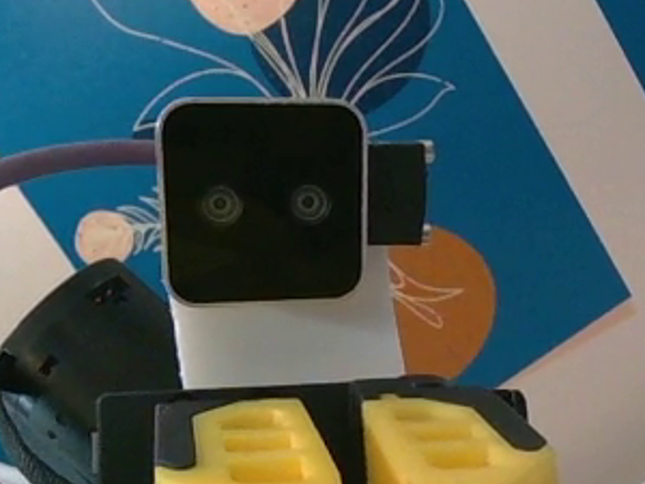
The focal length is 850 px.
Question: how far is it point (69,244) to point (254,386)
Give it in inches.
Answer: They're about 23.5 in apart.

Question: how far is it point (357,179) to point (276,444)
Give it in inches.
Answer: They're about 2.6 in apart.

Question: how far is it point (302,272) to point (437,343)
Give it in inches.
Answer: They're about 24.0 in apart.

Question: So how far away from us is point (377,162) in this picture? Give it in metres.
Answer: Roughly 0.184 m.

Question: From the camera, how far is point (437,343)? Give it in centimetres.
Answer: It's about 77.3 cm away.

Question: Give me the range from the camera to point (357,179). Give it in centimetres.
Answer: It's roughly 17.8 cm from the lens.

